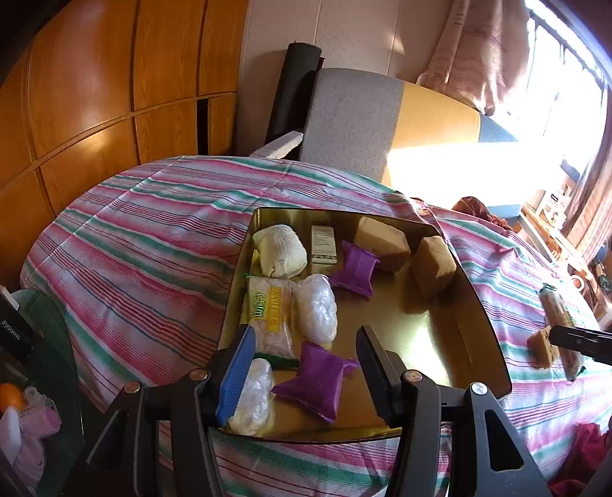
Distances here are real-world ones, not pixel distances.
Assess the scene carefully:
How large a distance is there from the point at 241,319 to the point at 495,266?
1.572 ft

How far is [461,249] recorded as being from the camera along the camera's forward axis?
1.319ft

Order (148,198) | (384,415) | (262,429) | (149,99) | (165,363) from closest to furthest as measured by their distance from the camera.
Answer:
(384,415)
(262,429)
(165,363)
(148,198)
(149,99)

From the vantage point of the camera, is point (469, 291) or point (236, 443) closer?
point (236, 443)

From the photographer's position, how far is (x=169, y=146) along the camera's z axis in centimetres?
76.4

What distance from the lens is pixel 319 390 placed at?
16.5cm

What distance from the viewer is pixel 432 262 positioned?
0.273m

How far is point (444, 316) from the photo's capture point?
272mm

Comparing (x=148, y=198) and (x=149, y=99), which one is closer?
(x=148, y=198)

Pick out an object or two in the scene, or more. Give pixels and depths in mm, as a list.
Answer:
- matching packet [269,306]: 222 mm
- purple pouch [317,382]: 169 mm

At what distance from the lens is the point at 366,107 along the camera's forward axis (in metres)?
0.792

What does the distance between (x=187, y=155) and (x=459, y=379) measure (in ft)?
3.938

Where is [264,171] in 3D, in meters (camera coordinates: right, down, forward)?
(-0.092, -0.222, 0.503)

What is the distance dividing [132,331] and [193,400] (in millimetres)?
219

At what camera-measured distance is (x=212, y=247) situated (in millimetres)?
318

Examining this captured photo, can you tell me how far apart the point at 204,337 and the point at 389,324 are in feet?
0.686

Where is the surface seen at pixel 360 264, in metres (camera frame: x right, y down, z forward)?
(0.067, -0.004, 0.277)

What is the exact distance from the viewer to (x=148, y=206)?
38.3 centimetres
